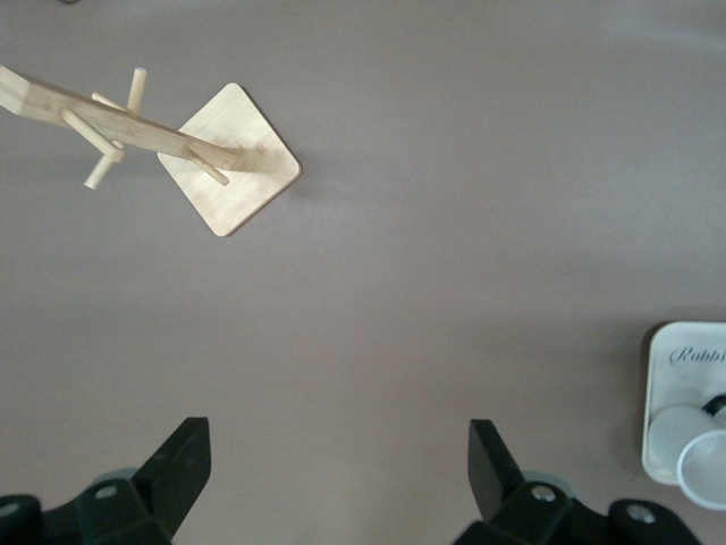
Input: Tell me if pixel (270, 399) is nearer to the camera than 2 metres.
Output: yes
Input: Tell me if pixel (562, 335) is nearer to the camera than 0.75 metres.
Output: yes
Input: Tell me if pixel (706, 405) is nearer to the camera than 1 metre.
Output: yes
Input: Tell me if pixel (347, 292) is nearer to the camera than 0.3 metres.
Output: no
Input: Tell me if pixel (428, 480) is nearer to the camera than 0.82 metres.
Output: yes
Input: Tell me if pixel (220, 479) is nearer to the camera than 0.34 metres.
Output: no
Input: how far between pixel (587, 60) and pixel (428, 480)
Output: 0.611 metres
